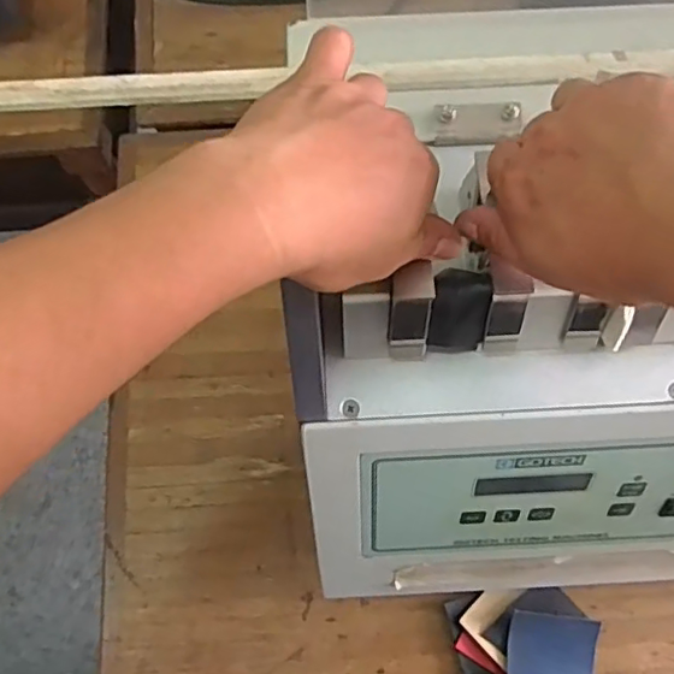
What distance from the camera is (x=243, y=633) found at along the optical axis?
0.564 m

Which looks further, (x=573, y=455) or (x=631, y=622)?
(x=631, y=622)

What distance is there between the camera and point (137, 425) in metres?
0.621

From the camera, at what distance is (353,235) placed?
261 millimetres

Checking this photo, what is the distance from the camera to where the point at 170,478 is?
604 millimetres

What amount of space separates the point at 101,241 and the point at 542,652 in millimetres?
485

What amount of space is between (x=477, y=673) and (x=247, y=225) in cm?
45.8

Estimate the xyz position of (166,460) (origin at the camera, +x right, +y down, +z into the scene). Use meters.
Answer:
(-0.149, 0.109, 0.610)

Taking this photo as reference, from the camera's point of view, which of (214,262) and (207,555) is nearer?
(214,262)

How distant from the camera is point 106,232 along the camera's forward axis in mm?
216

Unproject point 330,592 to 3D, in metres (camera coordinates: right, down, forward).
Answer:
(-0.005, 0.190, 0.501)

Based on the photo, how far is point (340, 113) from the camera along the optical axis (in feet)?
0.912

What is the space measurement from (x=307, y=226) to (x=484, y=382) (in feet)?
0.560

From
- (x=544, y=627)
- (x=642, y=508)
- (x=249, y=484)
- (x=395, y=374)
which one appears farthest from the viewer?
(x=249, y=484)

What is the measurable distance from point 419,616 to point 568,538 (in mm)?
163

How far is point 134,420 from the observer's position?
2.042 ft

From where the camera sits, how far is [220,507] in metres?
0.598

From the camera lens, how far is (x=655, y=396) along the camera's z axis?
36.5 cm

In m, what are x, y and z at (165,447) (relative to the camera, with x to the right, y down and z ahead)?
(-0.151, 0.098, 0.613)

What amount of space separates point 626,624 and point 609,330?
0.337m

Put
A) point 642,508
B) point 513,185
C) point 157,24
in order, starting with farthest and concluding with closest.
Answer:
point 157,24 > point 642,508 > point 513,185

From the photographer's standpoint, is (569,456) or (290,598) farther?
(290,598)

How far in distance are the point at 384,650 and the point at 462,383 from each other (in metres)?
0.294
